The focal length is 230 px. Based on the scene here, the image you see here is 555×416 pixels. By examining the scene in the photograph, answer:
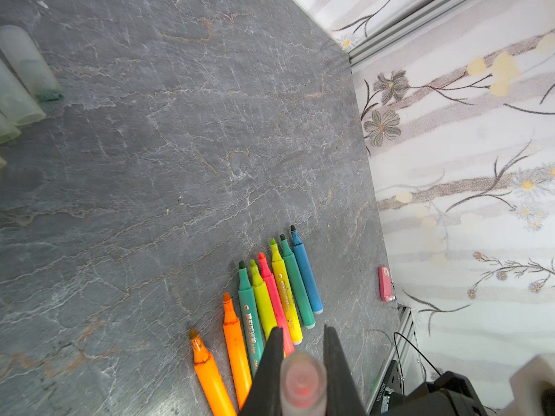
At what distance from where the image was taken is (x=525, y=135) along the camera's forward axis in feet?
1.498

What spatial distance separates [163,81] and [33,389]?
0.703 ft

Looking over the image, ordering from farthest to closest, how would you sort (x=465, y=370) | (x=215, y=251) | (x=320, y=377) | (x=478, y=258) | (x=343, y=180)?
(x=465, y=370)
(x=478, y=258)
(x=343, y=180)
(x=215, y=251)
(x=320, y=377)

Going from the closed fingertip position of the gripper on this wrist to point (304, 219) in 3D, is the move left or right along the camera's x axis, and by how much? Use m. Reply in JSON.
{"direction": "right", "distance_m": 0.033}

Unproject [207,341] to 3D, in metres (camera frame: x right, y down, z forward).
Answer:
(-0.060, 0.110, 0.214)

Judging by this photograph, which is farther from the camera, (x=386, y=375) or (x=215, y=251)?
(x=386, y=375)

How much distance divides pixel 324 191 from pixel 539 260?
1.772 ft

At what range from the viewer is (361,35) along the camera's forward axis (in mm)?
610

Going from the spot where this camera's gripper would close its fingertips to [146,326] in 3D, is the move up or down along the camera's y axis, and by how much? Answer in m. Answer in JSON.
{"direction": "down", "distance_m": 0.031}

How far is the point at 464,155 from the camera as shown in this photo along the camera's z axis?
1.750 feet

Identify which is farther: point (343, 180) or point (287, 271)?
point (343, 180)

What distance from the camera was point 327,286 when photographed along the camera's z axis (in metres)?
0.365

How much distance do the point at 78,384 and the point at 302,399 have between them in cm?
16.4

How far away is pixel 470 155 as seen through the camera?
526 millimetres

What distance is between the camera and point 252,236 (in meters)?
0.269

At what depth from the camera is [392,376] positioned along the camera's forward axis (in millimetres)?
476

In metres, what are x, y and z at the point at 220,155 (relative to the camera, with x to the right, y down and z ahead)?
(-0.058, -0.052, 0.255)

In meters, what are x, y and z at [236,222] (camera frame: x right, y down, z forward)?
(-0.042, 0.015, 0.256)

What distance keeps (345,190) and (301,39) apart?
27.9 centimetres

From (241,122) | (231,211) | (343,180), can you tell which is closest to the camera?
(231,211)

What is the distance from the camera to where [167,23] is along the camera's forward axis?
23.3 centimetres

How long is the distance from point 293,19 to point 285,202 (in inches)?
12.81

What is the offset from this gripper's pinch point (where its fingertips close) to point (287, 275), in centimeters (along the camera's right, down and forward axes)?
(0.3, 2.6, 18.7)

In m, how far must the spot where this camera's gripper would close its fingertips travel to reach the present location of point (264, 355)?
0.023

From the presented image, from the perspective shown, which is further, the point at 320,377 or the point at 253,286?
the point at 253,286

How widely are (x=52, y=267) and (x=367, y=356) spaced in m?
0.472

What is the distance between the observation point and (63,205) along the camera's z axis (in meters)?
0.163
